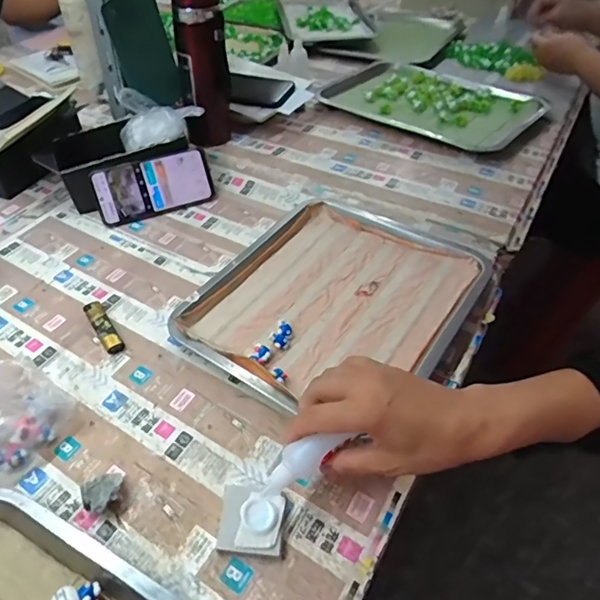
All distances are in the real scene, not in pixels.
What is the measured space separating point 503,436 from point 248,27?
3.301 feet

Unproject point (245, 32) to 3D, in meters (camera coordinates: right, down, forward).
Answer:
(-0.119, -0.580, 1.048)

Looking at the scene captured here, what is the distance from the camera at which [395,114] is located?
800mm

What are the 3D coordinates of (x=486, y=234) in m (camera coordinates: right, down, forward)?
(0.220, -0.079, 0.602)

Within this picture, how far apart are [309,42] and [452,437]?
2.860 feet

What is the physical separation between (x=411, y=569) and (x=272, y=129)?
87.2cm

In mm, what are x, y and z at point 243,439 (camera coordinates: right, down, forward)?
(-52, 126, 445)

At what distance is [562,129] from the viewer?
744mm

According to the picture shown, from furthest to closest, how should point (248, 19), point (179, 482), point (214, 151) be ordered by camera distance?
point (248, 19) > point (214, 151) > point (179, 482)

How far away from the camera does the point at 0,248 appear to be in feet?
2.031

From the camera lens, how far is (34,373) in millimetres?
428

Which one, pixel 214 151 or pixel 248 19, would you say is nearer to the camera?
pixel 214 151

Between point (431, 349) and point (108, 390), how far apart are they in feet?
1.078

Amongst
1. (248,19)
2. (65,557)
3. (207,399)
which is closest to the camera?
(65,557)

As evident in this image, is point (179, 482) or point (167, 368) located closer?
point (179, 482)

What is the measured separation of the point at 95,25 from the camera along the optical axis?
2.120 ft

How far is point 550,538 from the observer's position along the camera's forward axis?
1.052 meters

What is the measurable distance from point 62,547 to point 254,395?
0.662 feet

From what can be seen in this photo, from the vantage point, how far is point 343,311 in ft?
1.822

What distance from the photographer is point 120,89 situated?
2.255 feet

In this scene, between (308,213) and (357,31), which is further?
(357,31)

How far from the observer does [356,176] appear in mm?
693

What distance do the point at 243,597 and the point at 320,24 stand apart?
40.77 inches
